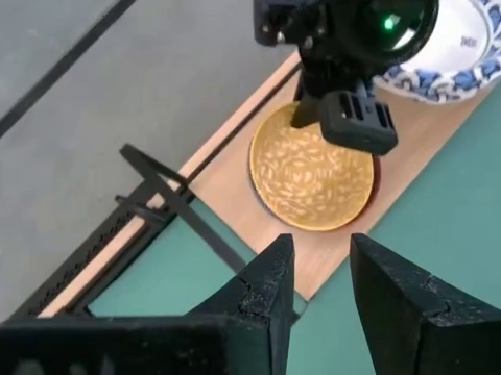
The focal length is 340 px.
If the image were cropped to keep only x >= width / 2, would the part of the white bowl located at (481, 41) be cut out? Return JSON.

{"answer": "no"}

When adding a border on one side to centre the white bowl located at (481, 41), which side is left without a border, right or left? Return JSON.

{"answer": "left"}

